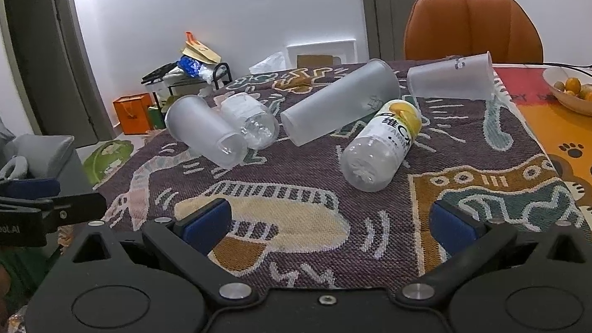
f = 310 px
width check, the yellow-capped bottle vs 0.03 metres: is it wider
A: No
B: Yes
B
Who's closer to the camera, the yellow-capped bottle or the fruit bowl?
A: the yellow-capped bottle
B: the fruit bowl
A
Q: distance between the yellow-capped bottle at (382, 149) and the fruit bowl at (585, 92)?
A: 0.449 metres
B: 0.319 metres
A
